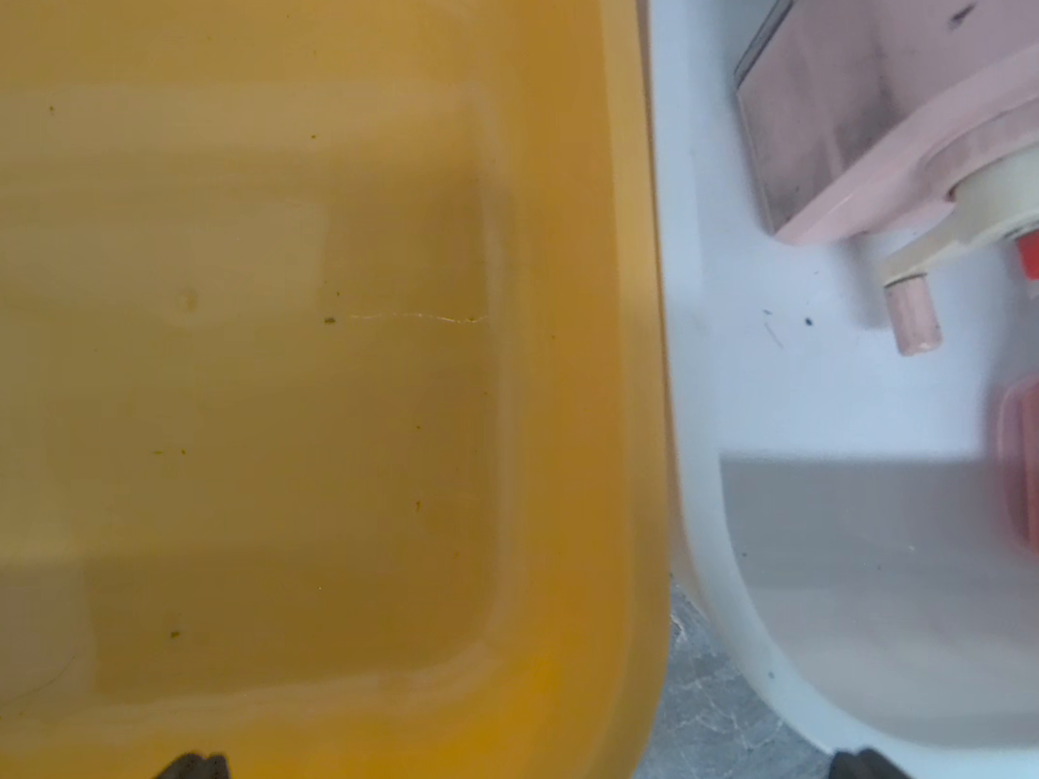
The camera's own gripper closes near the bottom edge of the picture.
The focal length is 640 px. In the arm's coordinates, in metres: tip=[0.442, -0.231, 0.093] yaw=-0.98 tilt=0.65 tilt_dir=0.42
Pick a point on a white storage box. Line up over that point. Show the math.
White storage box: pixel (756, 631)
Where the gripper would land: (488, 676)
Error right in the image ≈ 0.043 m
Error up in the image ≈ 0.018 m
Image right, in the arm's axes = (cos(yaw), sin(yaw)) = (cos(-0.98), sin(-0.98)) = (0.557, -0.830)
Image up, in the arm's axes = (-sin(yaw), cos(yaw)) = (0.830, 0.557)
Move = error right × image right + error up × image up = 0.043 × (0.557, -0.830) + 0.018 × (0.830, 0.557) = (0.039, -0.026) m
New position = tip + move = (0.442, -0.231) + (0.039, -0.026) = (0.481, -0.257) m
Distance to move = √(0.039² + (-0.026)²) = 0.047 m
Already lined up (within 0.02 m)? 0.047 ≥ 0.02, so no
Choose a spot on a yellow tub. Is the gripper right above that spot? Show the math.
Yellow tub: pixel (110, 284)
Where the gripper would land: (488, 676)
Error right in the image ≈ -0.104 m
Error up in the image ≈ 0.098 m
Image right, in the arm's axes = (cos(yaw), sin(yaw)) = (cos(-0.98), sin(-0.98)) = (0.557, -0.830)
Image up, in the arm's axes = (-sin(yaw), cos(yaw)) = (0.830, 0.557)
Move = error right × image right + error up × image up = -0.104 × (0.557, -0.830) + 0.098 × (0.830, 0.557) = (0.023, 0.141) m
New position = tip + move = (0.442, -0.231) + (0.023, 0.141) = (0.465, -0.090) m
Distance to move = √(0.023² + 0.141²) = 0.143 m
Lined up (within 0.02 m)? 0.143 ≥ 0.02, so no
